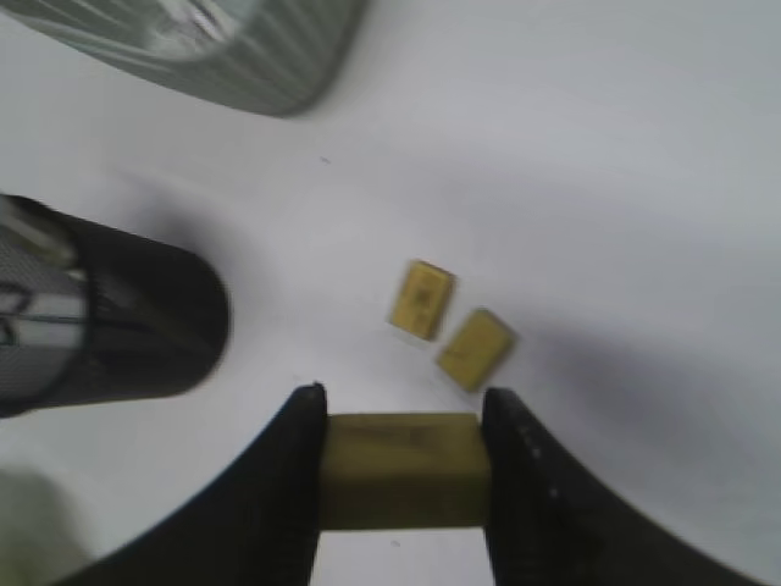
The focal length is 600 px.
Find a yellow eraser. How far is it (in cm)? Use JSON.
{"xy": [404, 470], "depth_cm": 10.1}
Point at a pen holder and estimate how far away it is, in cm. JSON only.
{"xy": [110, 322], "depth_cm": 22.9}
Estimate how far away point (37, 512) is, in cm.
31.3
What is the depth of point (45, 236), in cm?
22.5
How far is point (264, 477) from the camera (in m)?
0.084
